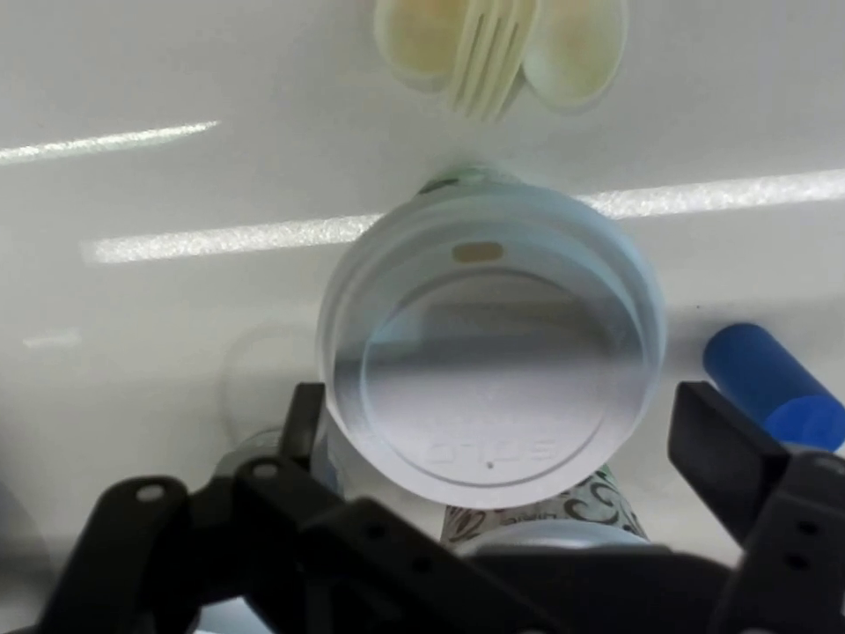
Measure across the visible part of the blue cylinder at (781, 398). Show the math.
Physical span ≈ 6.5 cm
Edges: (716, 334), (835, 450)
Span in the image = √((835 − 716)² + (450 − 334)²) = 166 px
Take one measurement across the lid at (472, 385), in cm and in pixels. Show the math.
Physical span ≈ 8.5 cm
Edges: (432, 500), (543, 187)
Span in the image = √((543 − 432)² + (500 − 187)²) = 332 px
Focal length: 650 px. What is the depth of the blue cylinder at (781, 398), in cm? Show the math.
Depth = focal length × physical span / span in the image = 650 × 6.5 / 166 = 25.5 cm
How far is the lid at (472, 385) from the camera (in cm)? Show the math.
Depth = focal length × physical span / span in the image = 650 × 8.5 / 332 = 16.6 cm
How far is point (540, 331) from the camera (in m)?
0.148
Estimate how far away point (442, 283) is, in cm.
14.5
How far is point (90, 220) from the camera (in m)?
0.286
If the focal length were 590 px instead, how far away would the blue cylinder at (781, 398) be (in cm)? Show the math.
Depth = focal length × physical span / span in the image = 590 × 6.5 / 166 = 23.1 cm
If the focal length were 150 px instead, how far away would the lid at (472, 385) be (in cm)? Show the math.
Depth = focal length × physical span / span in the image = 150 × 8.5 / 332 = 3.8 cm
